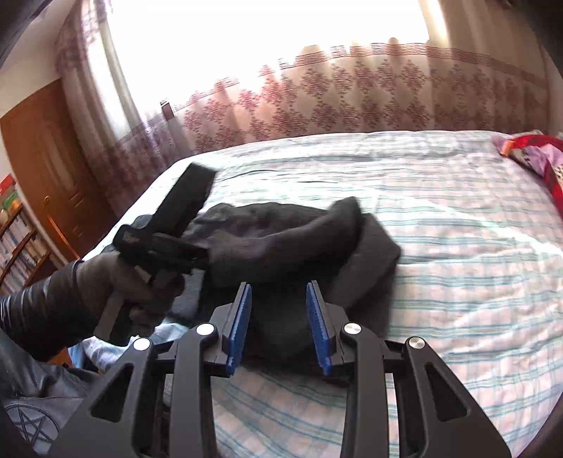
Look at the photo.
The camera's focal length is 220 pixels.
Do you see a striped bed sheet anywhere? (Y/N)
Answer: Y
